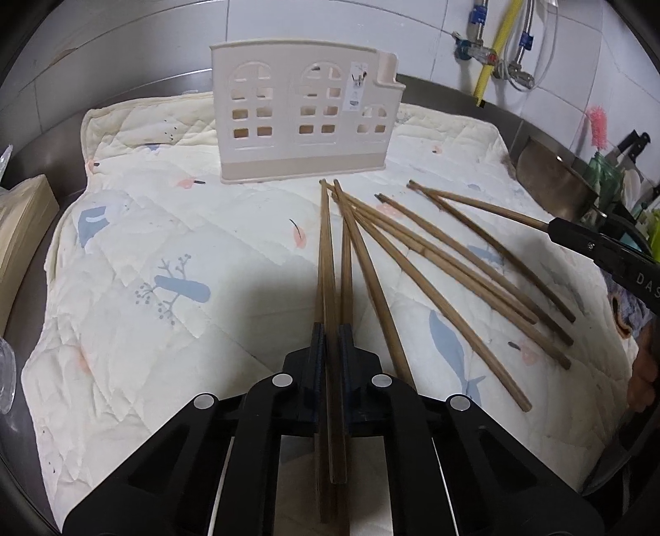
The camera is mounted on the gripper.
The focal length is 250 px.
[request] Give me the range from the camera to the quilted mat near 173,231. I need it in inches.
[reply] 7.1in
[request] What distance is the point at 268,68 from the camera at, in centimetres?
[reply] 15.6cm
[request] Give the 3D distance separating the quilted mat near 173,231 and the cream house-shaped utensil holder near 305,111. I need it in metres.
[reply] 0.156m
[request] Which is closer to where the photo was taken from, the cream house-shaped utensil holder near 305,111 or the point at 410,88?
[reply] the cream house-shaped utensil holder near 305,111
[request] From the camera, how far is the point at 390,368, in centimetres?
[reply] 12.9cm
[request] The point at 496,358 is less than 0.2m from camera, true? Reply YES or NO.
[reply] YES
